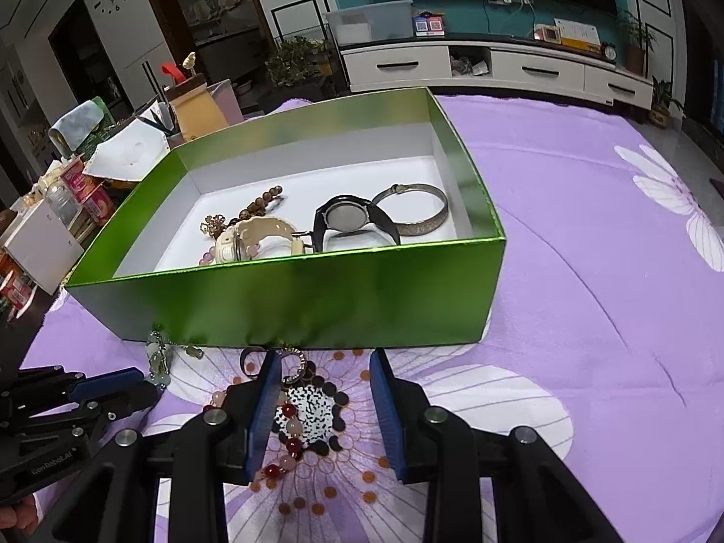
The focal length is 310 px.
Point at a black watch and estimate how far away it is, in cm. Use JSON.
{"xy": [346, 213], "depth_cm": 20.6}
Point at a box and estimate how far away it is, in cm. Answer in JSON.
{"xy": [420, 292], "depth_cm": 11.8}
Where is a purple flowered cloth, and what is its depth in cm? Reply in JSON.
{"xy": [553, 348], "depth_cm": 12.8}
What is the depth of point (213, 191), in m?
0.335
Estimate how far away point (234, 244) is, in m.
0.189
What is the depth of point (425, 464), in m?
0.063
